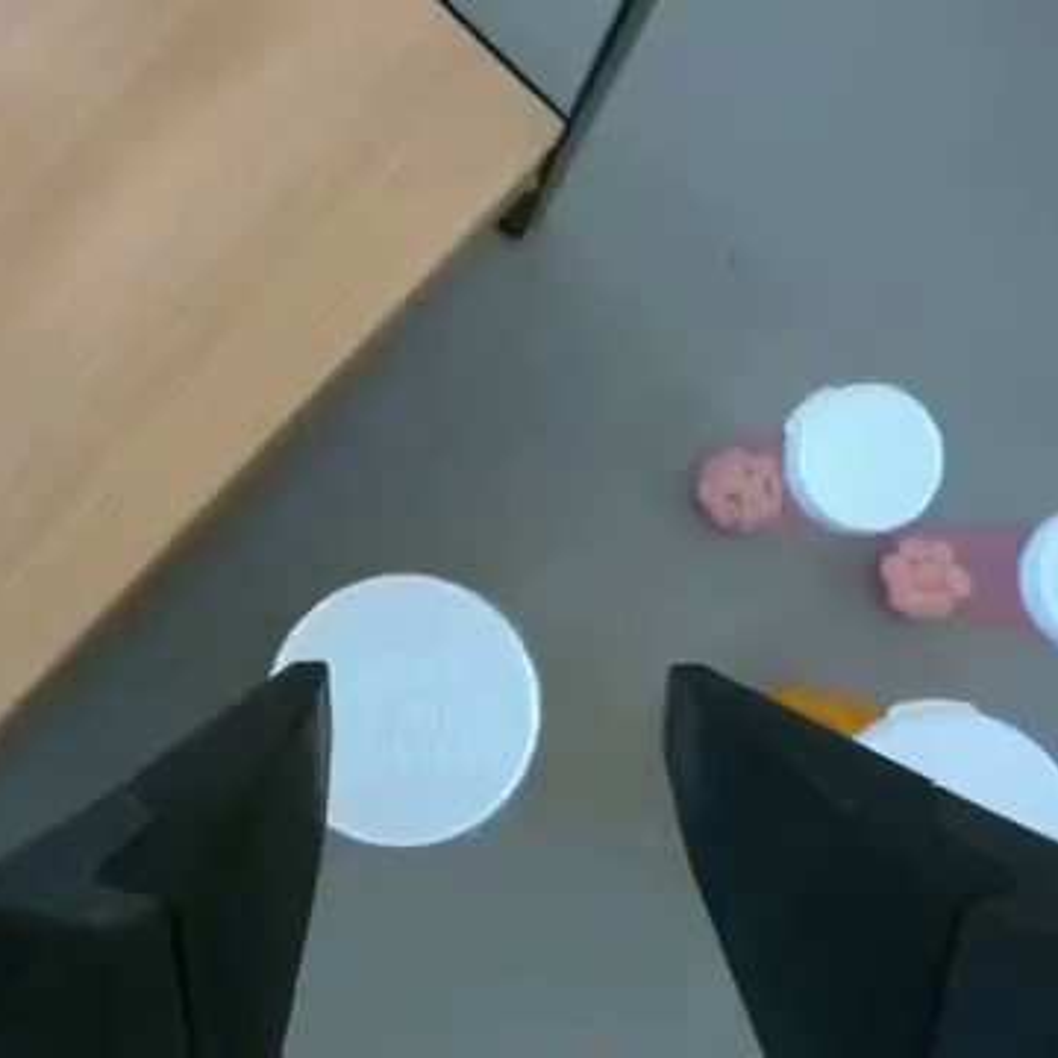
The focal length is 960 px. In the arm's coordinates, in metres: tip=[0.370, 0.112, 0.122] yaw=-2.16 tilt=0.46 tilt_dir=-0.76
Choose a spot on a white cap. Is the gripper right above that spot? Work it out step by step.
White cap: at (436, 695)
Going straight down, the gripper lands at: (448, 682)
Offset right in the image: about -0.002 m
Offset up in the image: about -0.002 m
Image right, in the arm's axes = (cos(yaw), sin(yaw)) = (cos(-2.16), sin(-2.16)) = (-0.556, -0.831)
Image up, in the arm's axes = (-sin(yaw), cos(yaw)) = (0.831, -0.556)
Move = offset right * image right + offset up * image up = -0.002 * (-0.556, -0.831) + (-0.002) * (0.831, -0.556) = (-0.001, 0.003) m
Target = tip + move = (0.370, 0.112) + (-0.001, 0.003) = (0.369, 0.115) m
Length of the move = sqrt((-0.001)^2 + 0.003^2) = 0.003 m
Lined up (within 0.02 m)? 0.003 < 0.02, so yes
